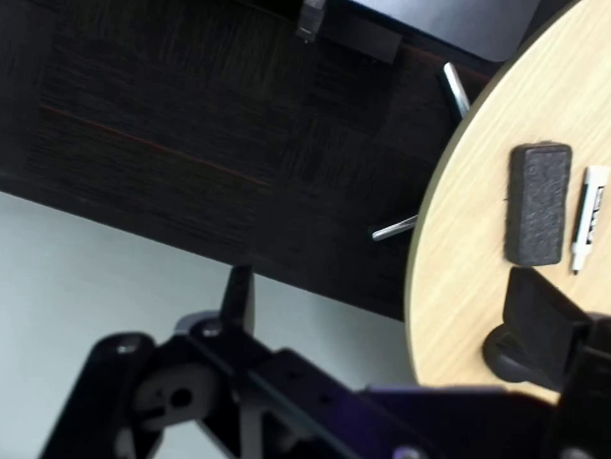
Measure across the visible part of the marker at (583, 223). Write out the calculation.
Actual span ≈ 11.4 cm
Endpoints: (572, 270), (598, 166)
Apparent span = √((598 - 572)² + (270 - 166)²) = 107 px
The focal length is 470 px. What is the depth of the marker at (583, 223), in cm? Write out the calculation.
Depth = focal length × actual span / apparent span = 470 × 11.4 / 107 = 50.1 cm
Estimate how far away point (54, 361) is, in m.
0.647
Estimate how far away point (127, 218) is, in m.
1.243
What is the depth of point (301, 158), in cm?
120.8
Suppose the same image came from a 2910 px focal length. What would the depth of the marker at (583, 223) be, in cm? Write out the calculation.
Depth = focal length × actual span / apparent span = 2910 × 11.4 / 107 = 310.0 cm
